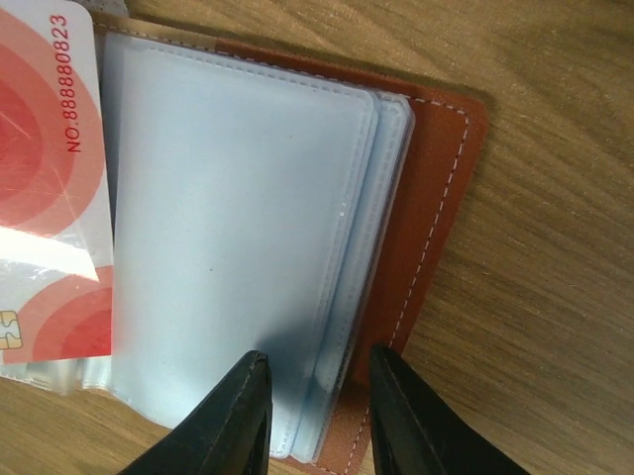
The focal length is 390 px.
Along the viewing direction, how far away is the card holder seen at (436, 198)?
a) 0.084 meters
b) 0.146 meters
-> a
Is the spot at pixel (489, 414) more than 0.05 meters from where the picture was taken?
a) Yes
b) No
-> a
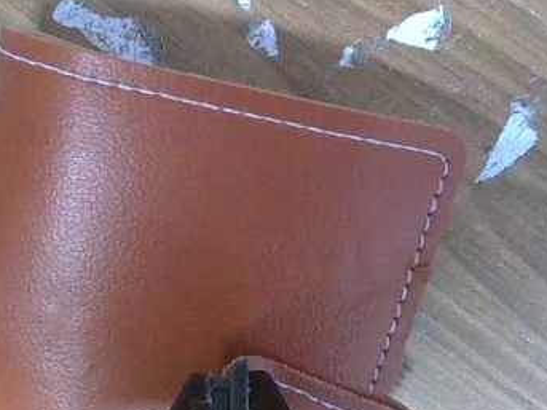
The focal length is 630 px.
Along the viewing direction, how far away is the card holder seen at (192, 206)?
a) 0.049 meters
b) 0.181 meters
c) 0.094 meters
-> c
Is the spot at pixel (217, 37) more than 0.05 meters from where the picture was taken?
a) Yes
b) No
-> a
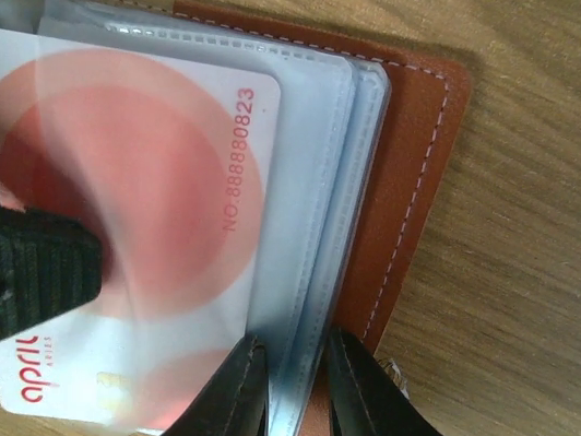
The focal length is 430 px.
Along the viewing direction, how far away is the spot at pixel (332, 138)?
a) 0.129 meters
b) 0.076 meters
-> b
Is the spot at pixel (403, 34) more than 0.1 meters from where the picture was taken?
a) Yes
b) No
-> b
